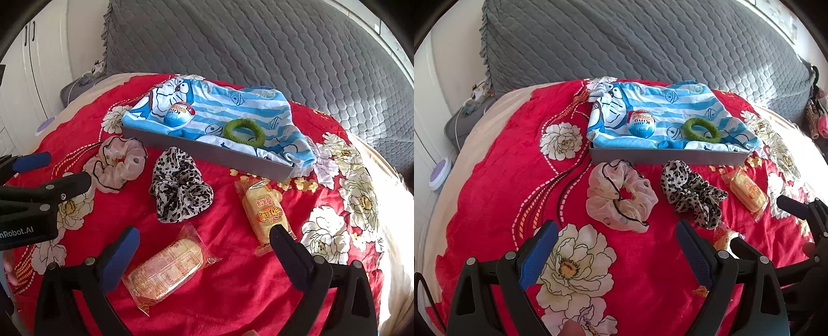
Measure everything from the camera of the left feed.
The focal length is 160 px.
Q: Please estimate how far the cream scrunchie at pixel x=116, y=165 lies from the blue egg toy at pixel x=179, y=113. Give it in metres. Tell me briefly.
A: Approximately 0.141 meters.
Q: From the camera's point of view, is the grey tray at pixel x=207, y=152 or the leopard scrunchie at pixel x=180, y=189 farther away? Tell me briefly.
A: Farther: the grey tray
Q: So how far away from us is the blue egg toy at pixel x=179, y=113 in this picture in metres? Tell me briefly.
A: About 0.260 meters.
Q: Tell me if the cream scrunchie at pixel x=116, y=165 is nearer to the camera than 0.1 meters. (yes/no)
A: no
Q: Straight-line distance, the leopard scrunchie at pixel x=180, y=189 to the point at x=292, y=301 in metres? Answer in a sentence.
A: That's roughly 0.189 meters.
